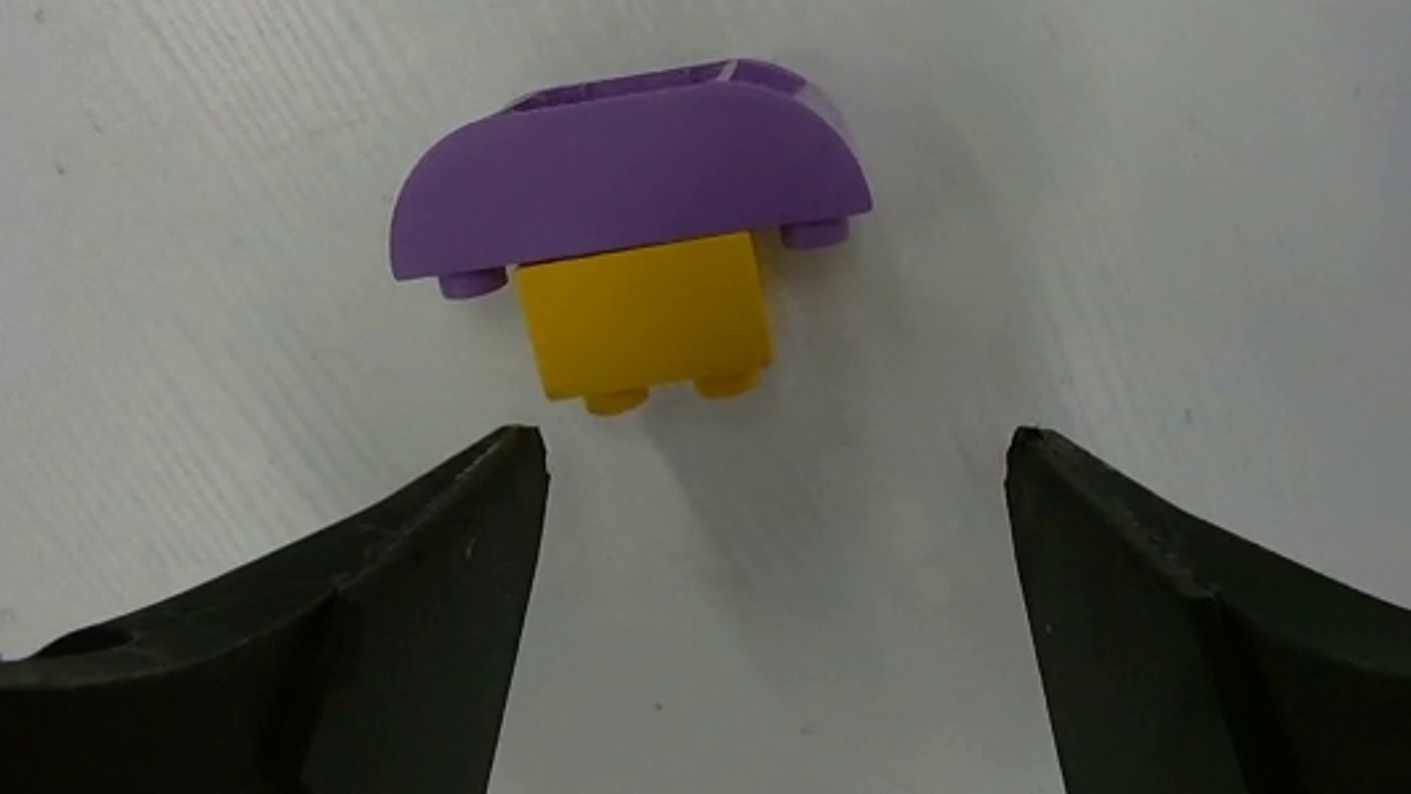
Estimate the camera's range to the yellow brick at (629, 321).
about 13.4 cm
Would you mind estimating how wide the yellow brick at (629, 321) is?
about 1.8 cm
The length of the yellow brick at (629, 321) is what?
about 3.0 cm
